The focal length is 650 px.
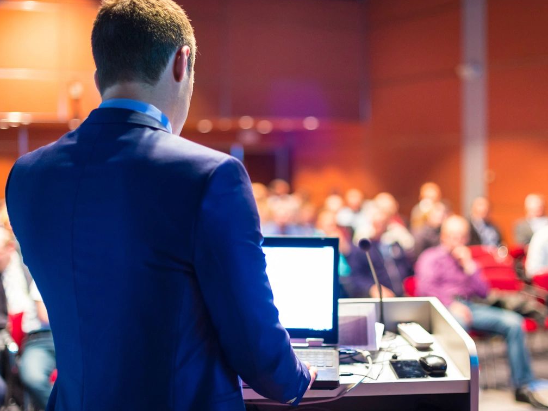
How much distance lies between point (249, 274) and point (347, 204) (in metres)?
10.1

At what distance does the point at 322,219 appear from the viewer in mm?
6908

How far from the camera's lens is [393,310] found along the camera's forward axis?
103 inches

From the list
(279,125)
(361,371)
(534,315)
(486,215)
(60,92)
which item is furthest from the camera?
(279,125)

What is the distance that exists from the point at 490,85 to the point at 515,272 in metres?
3.78

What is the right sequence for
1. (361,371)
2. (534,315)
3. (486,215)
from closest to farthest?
1. (361,371)
2. (534,315)
3. (486,215)

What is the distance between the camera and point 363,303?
8.12ft

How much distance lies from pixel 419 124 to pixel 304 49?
93.3 inches

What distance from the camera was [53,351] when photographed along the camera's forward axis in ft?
13.4

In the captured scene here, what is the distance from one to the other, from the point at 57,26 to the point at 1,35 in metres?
0.78

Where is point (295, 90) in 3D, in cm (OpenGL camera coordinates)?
(37, 197, -1120)

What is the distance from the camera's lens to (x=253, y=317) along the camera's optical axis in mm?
1161

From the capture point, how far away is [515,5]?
8.82 m

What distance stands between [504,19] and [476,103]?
122 cm

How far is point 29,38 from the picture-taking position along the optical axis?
948 centimetres

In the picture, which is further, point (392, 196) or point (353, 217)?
point (392, 196)

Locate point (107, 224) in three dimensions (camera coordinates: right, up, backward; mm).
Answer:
(-288, -33, -1142)

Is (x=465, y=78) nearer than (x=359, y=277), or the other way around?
(x=359, y=277)

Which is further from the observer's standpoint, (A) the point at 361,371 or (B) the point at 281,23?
(B) the point at 281,23

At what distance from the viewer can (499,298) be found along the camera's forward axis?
19.1 feet

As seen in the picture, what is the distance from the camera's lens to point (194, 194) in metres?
1.11

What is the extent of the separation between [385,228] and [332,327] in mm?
4452

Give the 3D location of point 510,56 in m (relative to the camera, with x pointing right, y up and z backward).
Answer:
(3.28, 2.06, -8.95)
